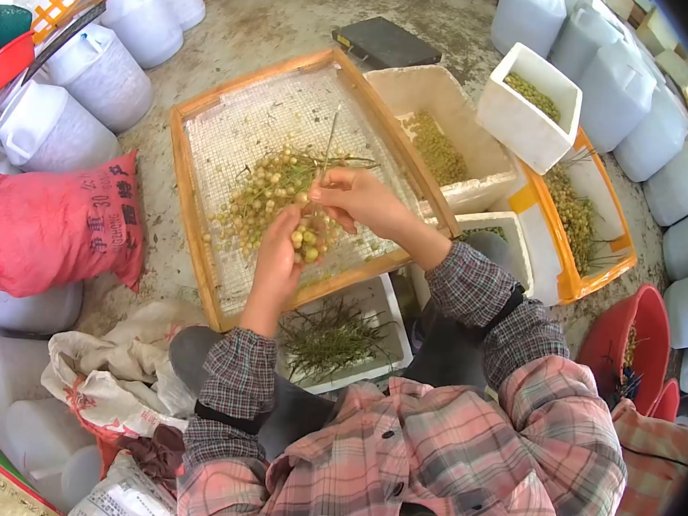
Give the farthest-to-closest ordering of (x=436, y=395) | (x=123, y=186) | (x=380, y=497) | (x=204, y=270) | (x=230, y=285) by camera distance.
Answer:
(x=123, y=186) → (x=230, y=285) → (x=204, y=270) → (x=436, y=395) → (x=380, y=497)

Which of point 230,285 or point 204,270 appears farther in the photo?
point 230,285

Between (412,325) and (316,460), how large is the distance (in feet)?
1.833

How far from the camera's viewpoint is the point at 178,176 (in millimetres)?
517

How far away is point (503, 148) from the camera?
28.46 inches

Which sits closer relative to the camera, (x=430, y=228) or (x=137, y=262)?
(x=430, y=228)

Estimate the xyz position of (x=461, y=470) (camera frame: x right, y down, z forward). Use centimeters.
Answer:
(9.6, 15.5, 16.3)

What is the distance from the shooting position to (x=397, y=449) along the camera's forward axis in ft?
0.712

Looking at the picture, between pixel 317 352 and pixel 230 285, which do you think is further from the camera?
pixel 317 352

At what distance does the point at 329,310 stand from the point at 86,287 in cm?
106.0

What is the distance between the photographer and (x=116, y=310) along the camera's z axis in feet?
2.850

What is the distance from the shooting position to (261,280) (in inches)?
13.92

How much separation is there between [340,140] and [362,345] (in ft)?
1.694

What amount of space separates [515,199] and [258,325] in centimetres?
81.8

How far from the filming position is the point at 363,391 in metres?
0.460

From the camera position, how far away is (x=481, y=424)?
20.6 centimetres

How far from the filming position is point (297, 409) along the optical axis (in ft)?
1.410

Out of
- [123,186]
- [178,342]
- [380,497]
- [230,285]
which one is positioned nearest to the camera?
[380,497]

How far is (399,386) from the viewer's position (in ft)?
1.452

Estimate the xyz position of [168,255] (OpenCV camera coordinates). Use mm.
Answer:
(-633, -11, 923)

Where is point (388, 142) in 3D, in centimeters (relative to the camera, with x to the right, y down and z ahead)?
(10.3, -24.8, 59.4)

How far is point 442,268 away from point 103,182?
3.289 ft

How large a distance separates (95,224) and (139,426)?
24.60 inches
